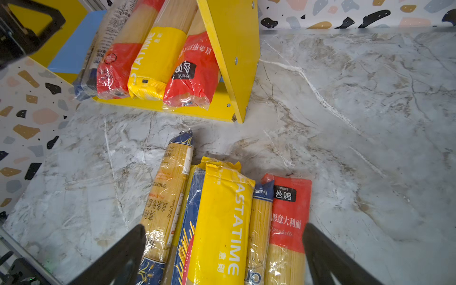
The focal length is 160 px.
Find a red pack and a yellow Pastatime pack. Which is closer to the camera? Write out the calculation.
Red pack: at (193, 81), depth ≈ 21.1 cm
Yellow Pastatime pack: at (152, 67), depth ≈ 25.0 cm
Depths: 21.1 < 25.0
Closer to the camera: red pack
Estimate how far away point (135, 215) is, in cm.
36.2
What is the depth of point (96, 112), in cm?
52.8
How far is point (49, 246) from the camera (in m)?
0.39
